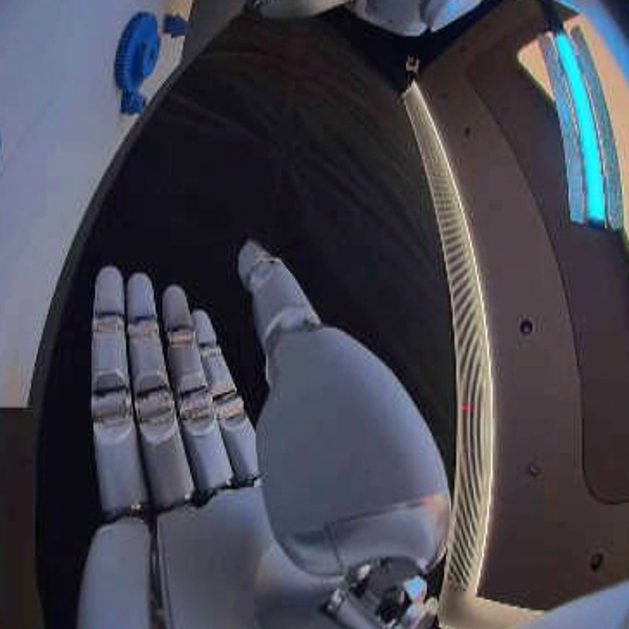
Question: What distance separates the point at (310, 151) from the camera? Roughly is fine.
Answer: Its depth is about 0.93 meters.

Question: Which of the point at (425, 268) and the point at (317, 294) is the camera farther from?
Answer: It's the point at (425, 268).

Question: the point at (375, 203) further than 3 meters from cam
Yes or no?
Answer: No

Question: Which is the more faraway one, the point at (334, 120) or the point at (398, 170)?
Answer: The point at (398, 170) is farther.

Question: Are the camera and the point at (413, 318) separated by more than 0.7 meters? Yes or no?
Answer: Yes

